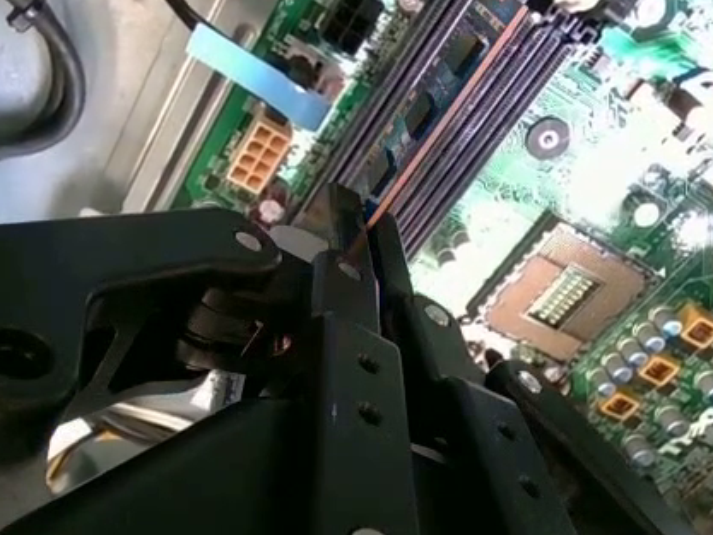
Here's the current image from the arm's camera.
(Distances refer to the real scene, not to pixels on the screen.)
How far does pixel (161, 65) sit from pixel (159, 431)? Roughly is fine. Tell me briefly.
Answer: About 131 millimeters, straight-line.
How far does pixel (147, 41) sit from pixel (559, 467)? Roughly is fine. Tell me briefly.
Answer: About 147 millimeters, straight-line.
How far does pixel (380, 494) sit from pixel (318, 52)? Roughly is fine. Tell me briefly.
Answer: About 123 millimeters, straight-line.
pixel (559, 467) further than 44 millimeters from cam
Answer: Yes.
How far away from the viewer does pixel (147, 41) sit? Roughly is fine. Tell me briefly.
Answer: About 180 millimeters from the camera.
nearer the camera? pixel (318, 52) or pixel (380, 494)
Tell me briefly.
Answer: It looks like pixel (380, 494) is nearer.
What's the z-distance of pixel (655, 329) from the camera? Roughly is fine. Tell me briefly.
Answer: Roughly 220 millimeters.
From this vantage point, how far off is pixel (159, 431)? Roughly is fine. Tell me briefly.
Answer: Around 242 millimeters.
